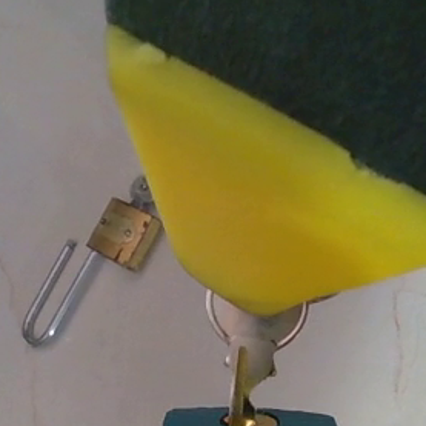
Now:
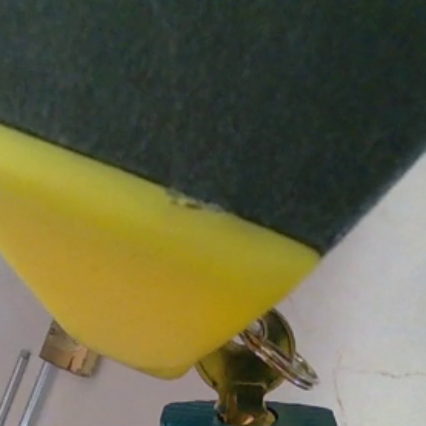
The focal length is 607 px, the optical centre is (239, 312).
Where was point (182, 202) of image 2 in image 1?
moved
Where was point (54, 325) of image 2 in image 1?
[107, 215]
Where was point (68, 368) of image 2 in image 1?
[115, 259]
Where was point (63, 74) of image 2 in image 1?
moved
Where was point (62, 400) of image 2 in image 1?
[104, 293]
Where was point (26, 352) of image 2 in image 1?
[73, 242]
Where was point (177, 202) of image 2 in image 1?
moved
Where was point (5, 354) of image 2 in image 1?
[51, 242]
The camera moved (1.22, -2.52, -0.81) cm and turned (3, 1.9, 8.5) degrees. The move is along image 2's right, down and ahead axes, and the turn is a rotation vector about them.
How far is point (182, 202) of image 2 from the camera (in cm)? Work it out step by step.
In image 1: it moved, so can't triangulate
Depth ~ 4.2 cm
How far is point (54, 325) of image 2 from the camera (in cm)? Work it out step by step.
In image 1: (107, 215)
Lens distortion: small
Corrected for the turn = (107, 215) rotated by (-3, -1.9, -8.5) degrees = (76, 269)
Parallax in y = 269 - 325 = -56 px
Pixels from centre = 269 - 312 = -43 px
Depth = (focal length * move down - pixels from centre * move ahead) / parallax = (607 * (-2.52) - (-43) * (-0.81)) / (-56) = (-1529.64 - 34.83) / (-56) = -1564.47 / (-56) = 27.9 cm
